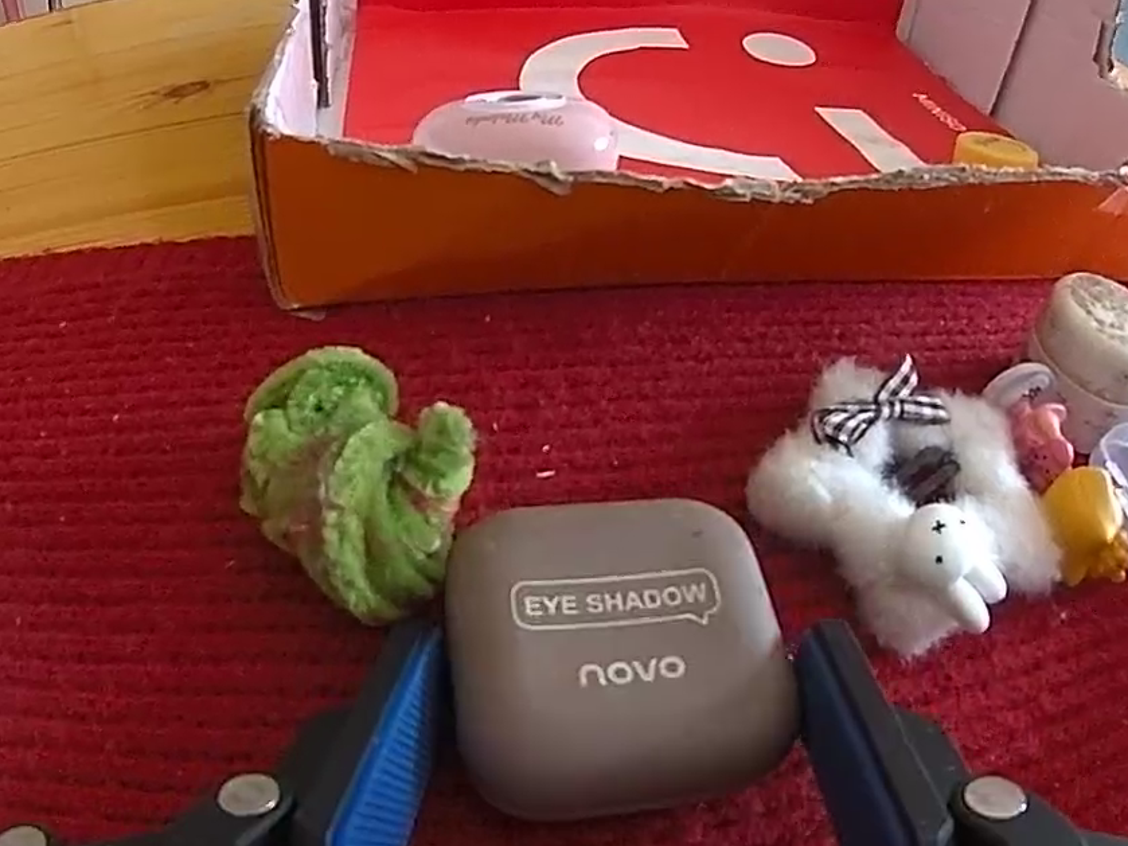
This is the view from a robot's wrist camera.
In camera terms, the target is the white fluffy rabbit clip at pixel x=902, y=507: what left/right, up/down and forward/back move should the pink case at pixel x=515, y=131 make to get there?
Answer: Right 7.4 cm, down 8.3 cm, back 4.1 cm
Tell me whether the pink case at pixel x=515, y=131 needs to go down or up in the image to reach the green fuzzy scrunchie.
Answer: Down
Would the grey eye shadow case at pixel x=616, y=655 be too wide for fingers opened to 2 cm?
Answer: Yes
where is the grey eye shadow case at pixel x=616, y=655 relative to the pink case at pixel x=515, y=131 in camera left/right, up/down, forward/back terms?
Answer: Right 2.4 cm, down 10.0 cm, back 7.2 cm
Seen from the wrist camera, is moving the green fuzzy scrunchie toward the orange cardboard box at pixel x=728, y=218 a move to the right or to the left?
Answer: Right
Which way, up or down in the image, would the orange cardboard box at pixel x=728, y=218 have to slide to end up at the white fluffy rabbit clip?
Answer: Down
